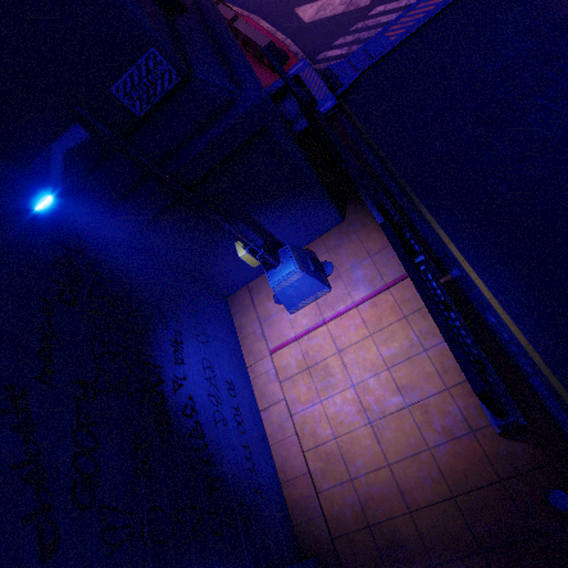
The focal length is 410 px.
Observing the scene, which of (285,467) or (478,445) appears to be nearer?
(478,445)

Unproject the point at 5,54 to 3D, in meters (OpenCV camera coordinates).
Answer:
(-3.63, -3.00, 4.91)

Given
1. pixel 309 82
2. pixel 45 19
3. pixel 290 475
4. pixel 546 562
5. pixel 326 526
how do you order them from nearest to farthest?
pixel 45 19, pixel 546 562, pixel 326 526, pixel 290 475, pixel 309 82

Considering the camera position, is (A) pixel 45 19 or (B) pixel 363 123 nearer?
(A) pixel 45 19

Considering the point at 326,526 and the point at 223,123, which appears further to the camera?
the point at 326,526

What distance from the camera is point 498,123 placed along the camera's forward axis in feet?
27.9

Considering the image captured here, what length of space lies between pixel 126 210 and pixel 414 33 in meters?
8.55

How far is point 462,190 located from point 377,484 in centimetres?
560

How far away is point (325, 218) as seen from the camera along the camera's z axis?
8.95m

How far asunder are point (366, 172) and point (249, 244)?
3297mm

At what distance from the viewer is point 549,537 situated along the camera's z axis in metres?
5.82

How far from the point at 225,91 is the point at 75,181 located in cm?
300

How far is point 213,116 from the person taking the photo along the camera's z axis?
618 centimetres

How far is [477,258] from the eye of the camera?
25.4 ft

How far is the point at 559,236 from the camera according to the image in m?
7.24

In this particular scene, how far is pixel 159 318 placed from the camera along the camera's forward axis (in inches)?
284

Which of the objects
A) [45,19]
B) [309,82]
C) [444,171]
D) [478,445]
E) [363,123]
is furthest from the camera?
[309,82]

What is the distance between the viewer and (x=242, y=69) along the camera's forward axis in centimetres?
633

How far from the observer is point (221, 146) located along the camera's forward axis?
20.7 ft

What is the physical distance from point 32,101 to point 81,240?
2149mm

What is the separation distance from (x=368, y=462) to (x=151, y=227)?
5.65 metres

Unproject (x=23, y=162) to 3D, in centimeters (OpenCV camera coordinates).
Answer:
(-418, -195, 610)

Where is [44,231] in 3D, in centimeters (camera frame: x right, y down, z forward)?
(-364, -80, 582)
